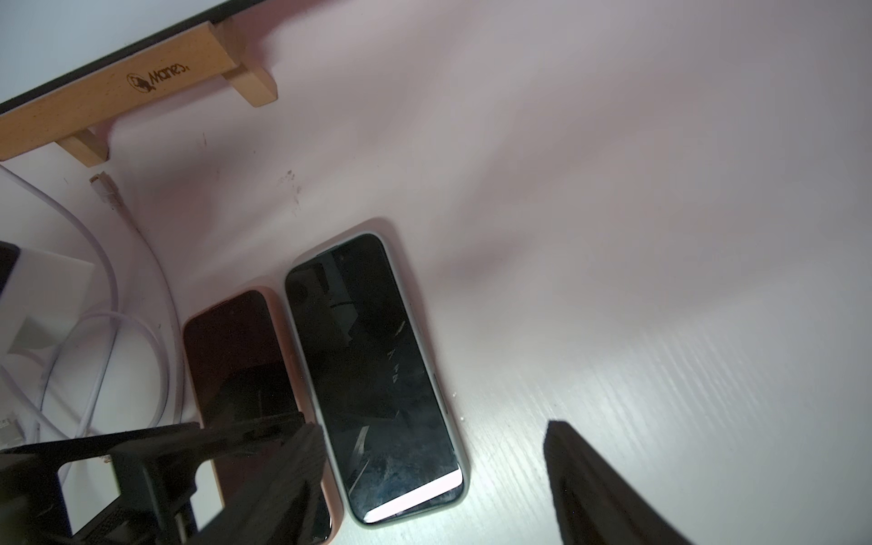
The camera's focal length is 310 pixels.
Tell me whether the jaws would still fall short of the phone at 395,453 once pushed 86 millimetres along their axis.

No.

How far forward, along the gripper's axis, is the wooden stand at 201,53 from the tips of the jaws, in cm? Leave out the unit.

13

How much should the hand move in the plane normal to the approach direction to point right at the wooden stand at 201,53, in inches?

left by 5, up by 4

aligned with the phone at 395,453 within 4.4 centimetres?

No.

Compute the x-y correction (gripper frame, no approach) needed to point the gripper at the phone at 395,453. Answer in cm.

left by 2, down by 8

